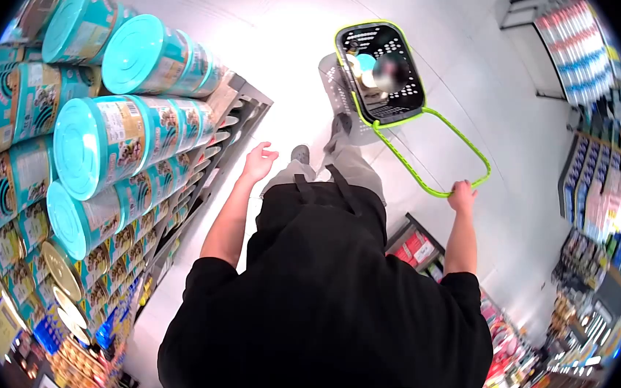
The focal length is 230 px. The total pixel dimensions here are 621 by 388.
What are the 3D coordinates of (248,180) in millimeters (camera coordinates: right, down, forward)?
(-146, -32, 521)

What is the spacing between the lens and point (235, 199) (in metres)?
0.483

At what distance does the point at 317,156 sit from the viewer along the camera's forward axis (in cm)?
144.5

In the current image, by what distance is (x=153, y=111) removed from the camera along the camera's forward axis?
0.263 meters

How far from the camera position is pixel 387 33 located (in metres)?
0.896

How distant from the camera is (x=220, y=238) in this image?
0.426 m

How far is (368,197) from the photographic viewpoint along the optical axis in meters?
0.624

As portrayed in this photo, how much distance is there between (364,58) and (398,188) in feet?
3.099

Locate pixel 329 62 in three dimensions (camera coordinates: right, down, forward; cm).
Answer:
(12.2, -83.6, 124.8)

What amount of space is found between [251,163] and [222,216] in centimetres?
15.7

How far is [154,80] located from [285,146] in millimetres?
1174

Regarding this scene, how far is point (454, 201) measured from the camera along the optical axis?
0.606 meters

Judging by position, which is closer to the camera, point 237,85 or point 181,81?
point 181,81

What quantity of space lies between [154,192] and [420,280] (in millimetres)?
520

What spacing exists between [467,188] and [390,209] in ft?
3.486

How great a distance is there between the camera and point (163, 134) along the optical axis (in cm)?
29.3

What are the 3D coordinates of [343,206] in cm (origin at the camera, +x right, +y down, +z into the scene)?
(7.7, 2.9, 52.8)

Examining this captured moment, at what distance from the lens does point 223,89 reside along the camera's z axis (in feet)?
1.653

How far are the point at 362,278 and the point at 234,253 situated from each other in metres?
0.292
